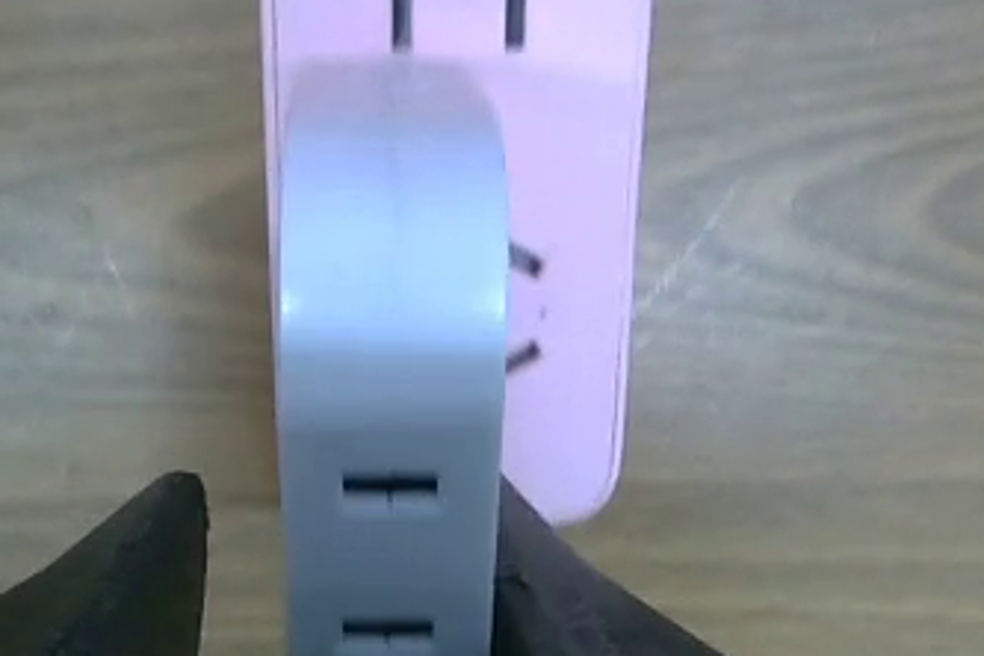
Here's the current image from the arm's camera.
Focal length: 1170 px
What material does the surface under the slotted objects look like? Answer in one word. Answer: Wood.
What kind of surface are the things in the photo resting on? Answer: They are on a brownish surface with a wood-grain pattern.
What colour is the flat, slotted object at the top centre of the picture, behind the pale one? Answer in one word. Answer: Pink.
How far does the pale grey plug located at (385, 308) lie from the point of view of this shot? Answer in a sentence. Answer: The distance between the lens and the pale grey plug located at (385, 308) is 8.5 cm.
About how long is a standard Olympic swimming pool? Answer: An Olympic swimming pool is 50 metres long.
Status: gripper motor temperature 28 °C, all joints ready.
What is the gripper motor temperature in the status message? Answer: 28 °C
